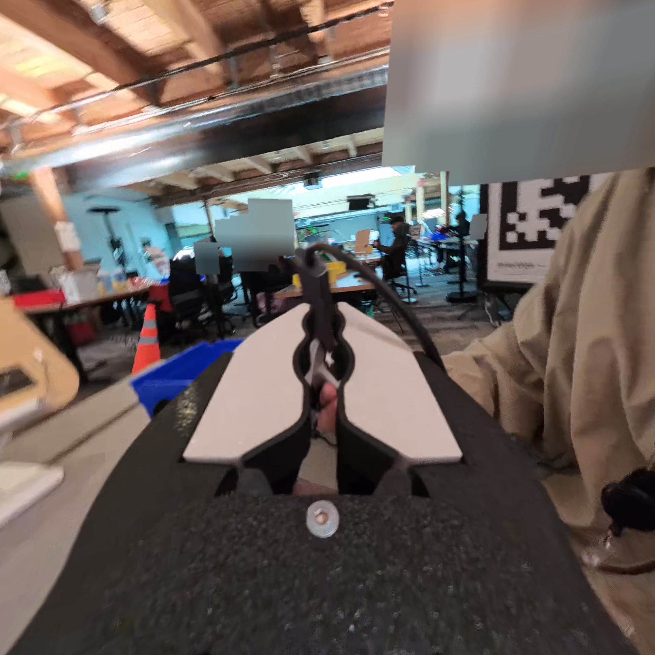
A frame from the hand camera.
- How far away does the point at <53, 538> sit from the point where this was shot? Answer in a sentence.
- The distance from the camera to the point at <53, 538> is 31.7cm.
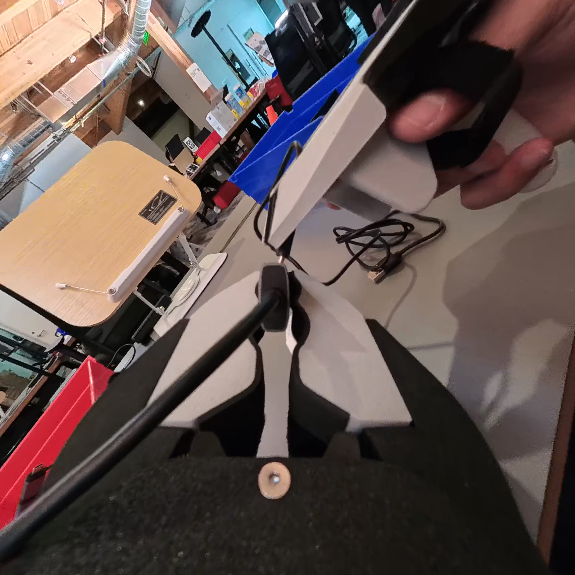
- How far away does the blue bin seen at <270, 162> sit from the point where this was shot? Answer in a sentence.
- The distance from the camera to the blue bin seen at <270, 162> is 42.0cm.
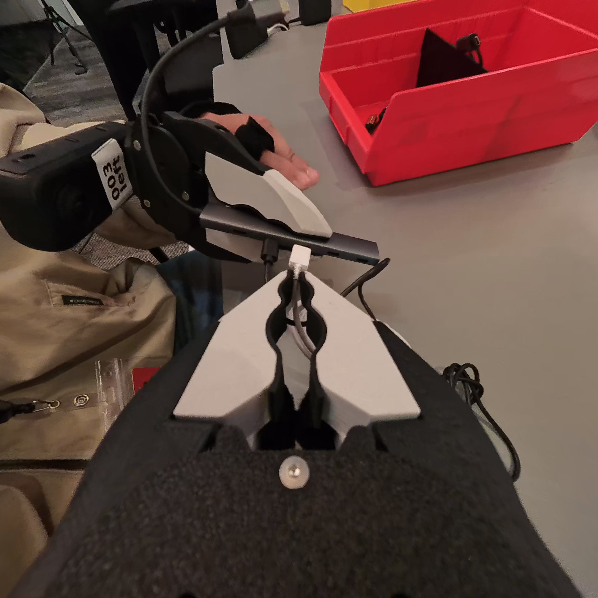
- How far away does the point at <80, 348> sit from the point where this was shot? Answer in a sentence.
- The distance from the camera to the point at <80, 348> is 22.9cm.
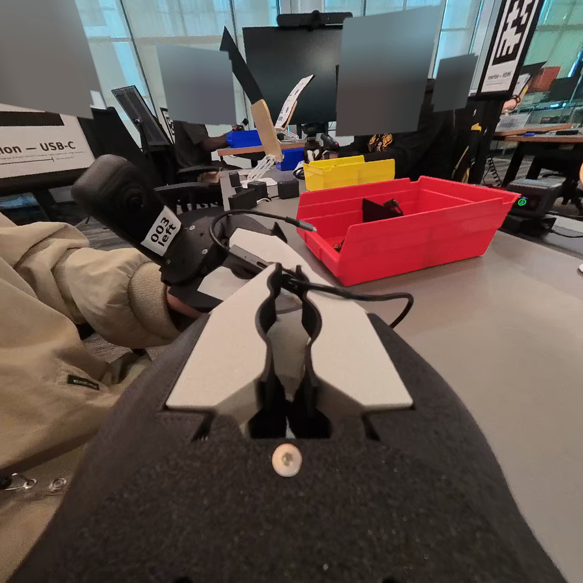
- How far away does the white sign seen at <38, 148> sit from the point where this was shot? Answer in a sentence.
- The distance from the camera to the white sign seen at <38, 148> is 40.8cm.
